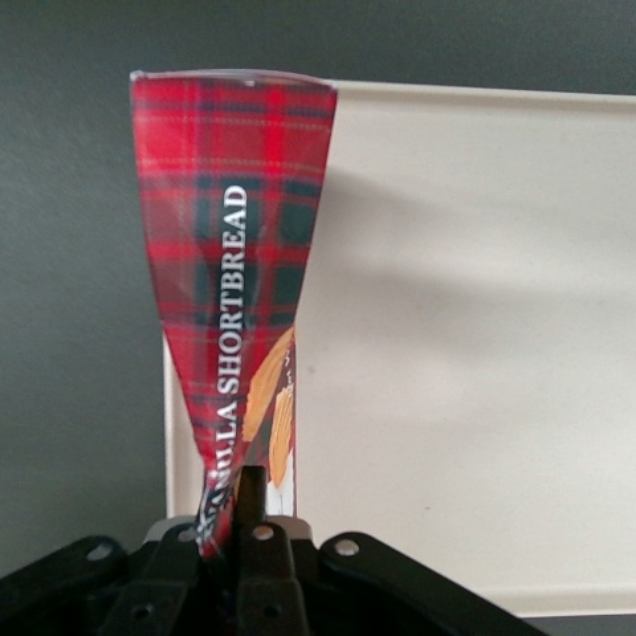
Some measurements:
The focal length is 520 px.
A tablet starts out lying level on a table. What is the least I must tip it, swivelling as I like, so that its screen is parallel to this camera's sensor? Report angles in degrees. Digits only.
14
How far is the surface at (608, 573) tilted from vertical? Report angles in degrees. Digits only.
89
